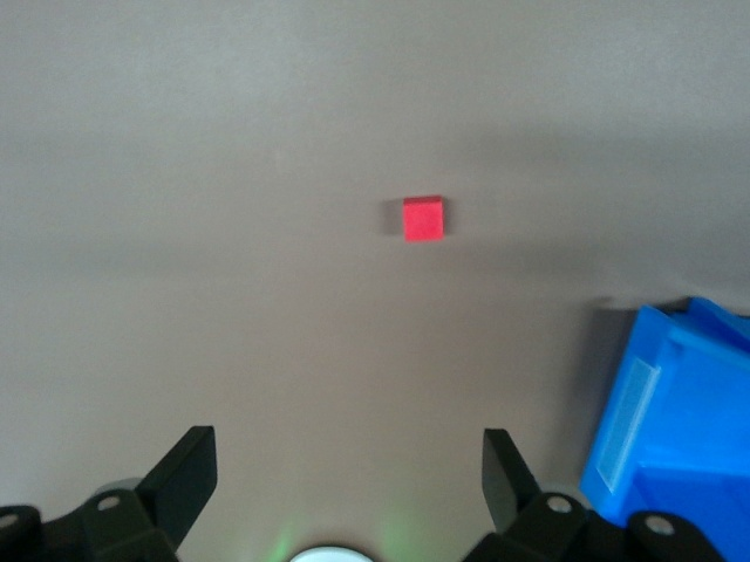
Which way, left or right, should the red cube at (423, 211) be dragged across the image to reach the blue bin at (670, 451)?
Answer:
Right
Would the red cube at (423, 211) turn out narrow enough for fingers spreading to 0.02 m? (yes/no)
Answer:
No
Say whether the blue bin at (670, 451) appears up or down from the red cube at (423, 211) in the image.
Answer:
Down
